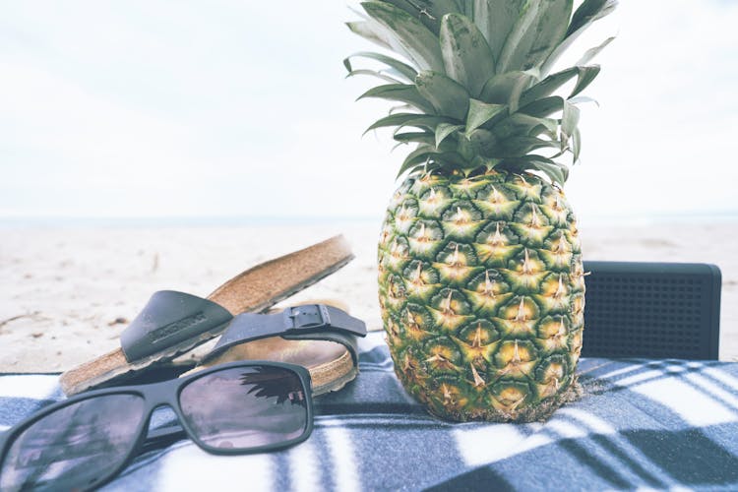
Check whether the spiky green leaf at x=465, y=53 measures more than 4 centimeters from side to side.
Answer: no
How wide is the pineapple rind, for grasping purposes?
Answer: 10.9 centimeters
